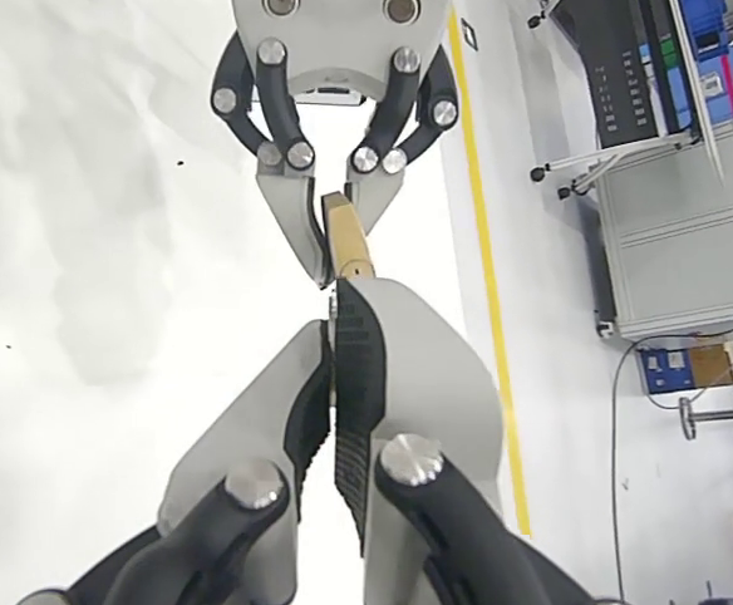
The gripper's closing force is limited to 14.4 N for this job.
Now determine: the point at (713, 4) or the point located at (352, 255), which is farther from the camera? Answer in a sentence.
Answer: That's the point at (713, 4).
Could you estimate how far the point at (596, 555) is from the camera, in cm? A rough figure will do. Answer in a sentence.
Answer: It's roughly 259 cm from the lens.
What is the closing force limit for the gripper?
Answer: 14.4 N
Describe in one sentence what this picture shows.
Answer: Two grey and black robot grippers face each other around a small tan object above a white surface, with equipment off to the right.
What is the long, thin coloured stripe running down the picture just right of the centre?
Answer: It is a yellow line that looks like tape.
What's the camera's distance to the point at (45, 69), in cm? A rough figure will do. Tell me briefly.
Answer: 27 cm, roughly.
